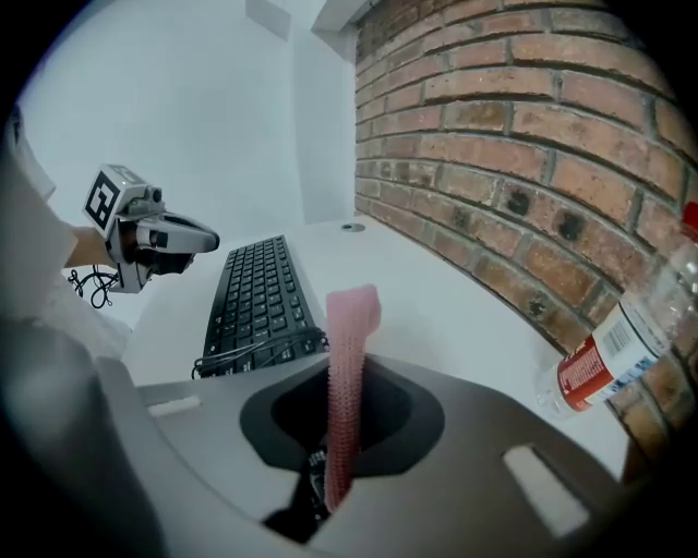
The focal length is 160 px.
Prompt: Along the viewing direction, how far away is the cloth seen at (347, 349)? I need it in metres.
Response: 0.080 metres

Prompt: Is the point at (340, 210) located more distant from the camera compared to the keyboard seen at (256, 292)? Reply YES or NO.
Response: YES

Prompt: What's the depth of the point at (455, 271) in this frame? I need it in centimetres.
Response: 28.0 centimetres

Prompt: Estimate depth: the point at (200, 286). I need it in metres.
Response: 0.250 metres

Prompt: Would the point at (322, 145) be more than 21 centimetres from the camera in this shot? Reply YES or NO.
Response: YES

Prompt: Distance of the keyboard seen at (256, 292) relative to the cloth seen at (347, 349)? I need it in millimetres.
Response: 169 millimetres

